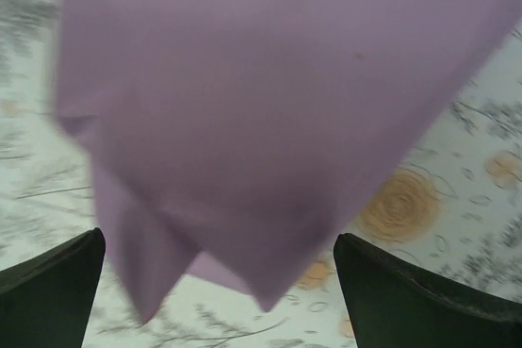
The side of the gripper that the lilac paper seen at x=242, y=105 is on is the right.
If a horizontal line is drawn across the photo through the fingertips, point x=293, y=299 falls below it.
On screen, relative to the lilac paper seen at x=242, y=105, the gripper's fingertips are lower.
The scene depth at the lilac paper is 0.189 meters.
